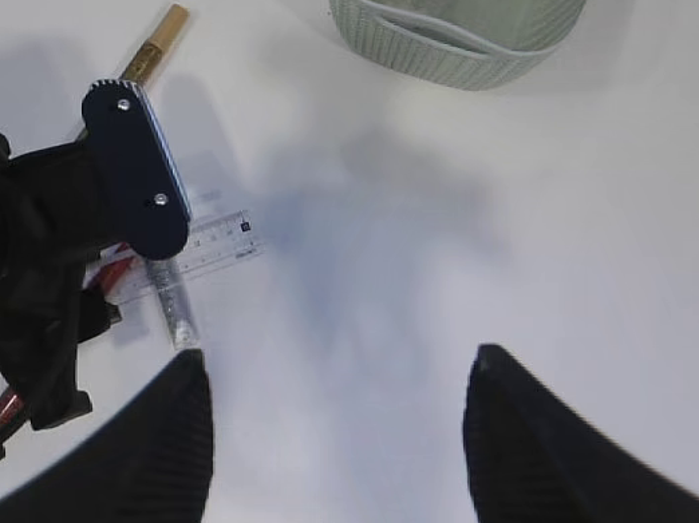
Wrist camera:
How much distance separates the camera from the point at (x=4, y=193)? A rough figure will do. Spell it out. twenty-six centimetres
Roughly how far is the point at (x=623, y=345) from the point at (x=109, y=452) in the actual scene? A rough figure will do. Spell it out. forty-one centimetres
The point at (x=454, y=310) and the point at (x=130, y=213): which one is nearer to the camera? the point at (x=130, y=213)
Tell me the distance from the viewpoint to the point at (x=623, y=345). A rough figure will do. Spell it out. forty-three centimetres
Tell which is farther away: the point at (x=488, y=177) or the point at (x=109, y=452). the point at (x=488, y=177)
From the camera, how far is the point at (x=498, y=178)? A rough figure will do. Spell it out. forty-four centimetres
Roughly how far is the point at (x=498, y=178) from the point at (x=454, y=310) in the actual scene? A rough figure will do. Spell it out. nine centimetres
